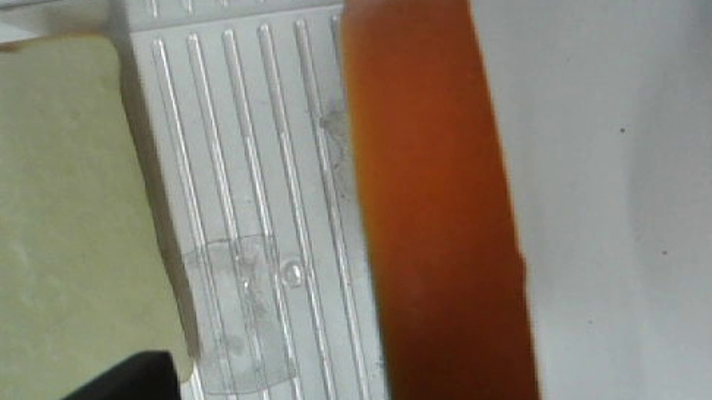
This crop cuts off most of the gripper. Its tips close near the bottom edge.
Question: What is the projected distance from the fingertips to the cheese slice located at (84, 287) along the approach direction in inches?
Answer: About 2.7 inches

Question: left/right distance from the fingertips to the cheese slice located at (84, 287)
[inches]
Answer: Left by 3.8 inches

